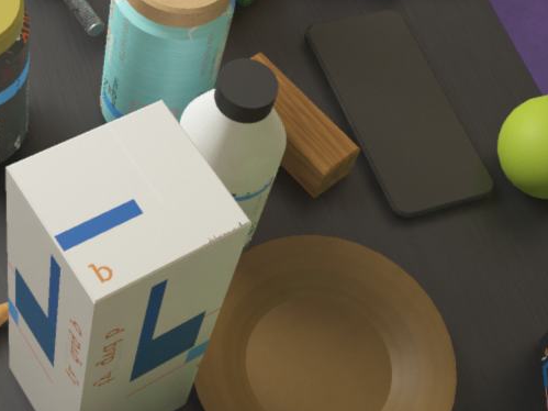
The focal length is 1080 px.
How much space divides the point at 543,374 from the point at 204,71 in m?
0.266

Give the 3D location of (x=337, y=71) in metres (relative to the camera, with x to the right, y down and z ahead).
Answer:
(0.042, -0.088, 0.712)

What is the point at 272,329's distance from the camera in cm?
61.1

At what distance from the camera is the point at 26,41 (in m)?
0.569

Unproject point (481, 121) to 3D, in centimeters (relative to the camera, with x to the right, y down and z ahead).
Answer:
(14.0, -5.7, 72.6)

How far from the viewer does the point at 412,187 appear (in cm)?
67.6

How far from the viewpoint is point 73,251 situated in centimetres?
39.3

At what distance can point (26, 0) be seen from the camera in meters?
0.701

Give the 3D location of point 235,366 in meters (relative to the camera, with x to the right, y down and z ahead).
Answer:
(-0.021, 0.088, 0.591)

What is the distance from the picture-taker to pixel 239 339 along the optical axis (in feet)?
1.973

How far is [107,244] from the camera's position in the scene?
398 mm

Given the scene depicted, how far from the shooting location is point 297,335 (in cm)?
61.2

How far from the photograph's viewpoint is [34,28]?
0.691m
